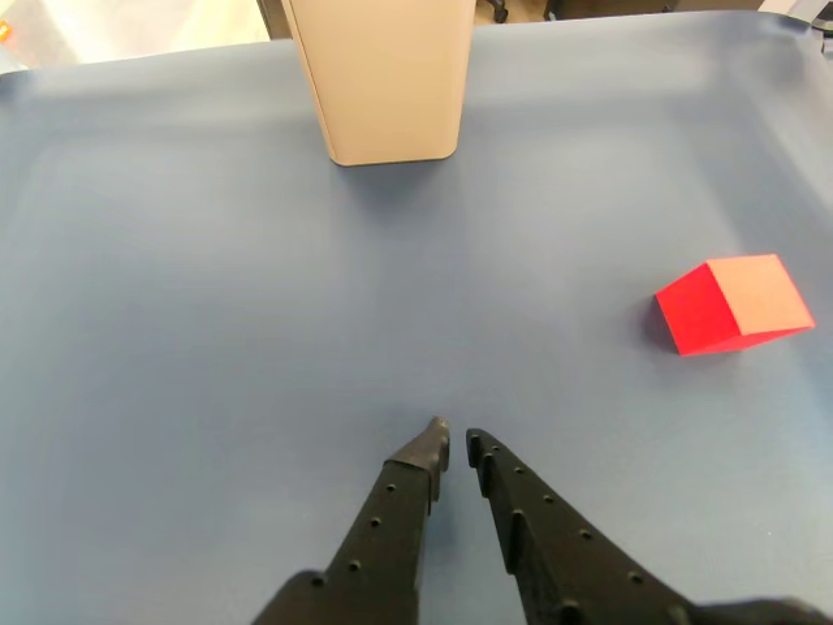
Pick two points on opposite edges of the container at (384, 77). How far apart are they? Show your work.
Physical size: about 7.2 cm
Edges: (310, 83), (465, 83)
Size in the image = 465 - 310 = 155 px
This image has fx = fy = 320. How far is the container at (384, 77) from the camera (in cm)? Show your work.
Distance = focal length * physical size / size in the image = 320 * 7.2 / 155 = 14.9 cm
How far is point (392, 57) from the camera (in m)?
0.137
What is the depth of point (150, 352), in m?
0.152
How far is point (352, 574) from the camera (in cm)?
6.1
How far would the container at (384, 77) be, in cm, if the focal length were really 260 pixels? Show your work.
Distance = focal length * physical size / size in the image = 260 * 7.2 / 155 = 12.1 cm
